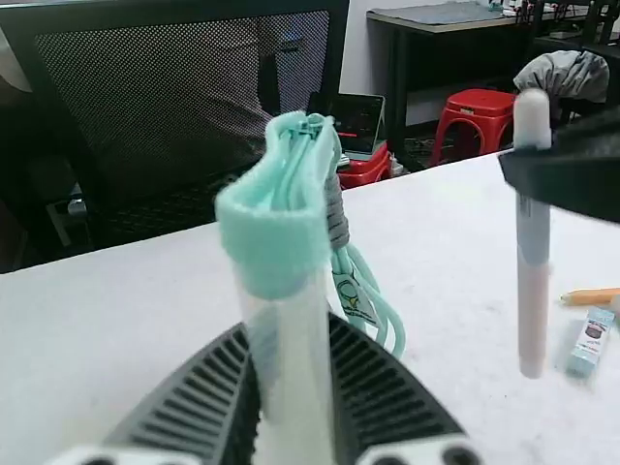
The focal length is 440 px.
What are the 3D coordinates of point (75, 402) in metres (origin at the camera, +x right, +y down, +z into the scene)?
(-0.171, 0.121, 0.320)

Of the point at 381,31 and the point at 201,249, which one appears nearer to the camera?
the point at 201,249

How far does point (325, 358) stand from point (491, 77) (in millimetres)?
2709

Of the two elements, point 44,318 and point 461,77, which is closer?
point 44,318

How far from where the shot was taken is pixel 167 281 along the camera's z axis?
423mm

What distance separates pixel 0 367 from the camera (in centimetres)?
35.6

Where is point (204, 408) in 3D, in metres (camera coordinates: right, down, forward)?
(-0.021, 0.035, 0.089)

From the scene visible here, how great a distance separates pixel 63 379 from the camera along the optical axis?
1.111ft

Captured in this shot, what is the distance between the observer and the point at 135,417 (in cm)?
8.6

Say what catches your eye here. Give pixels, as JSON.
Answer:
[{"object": "pouch", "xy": [283, 233]}]

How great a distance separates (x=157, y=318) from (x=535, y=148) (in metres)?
0.336

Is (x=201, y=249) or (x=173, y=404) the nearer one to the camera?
(x=173, y=404)

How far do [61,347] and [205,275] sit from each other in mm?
133

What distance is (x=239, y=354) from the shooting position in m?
0.103

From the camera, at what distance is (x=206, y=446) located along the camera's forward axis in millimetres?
81

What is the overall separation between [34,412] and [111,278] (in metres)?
0.147

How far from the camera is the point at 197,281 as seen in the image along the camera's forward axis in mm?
418

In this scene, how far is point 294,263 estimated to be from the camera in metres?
0.091
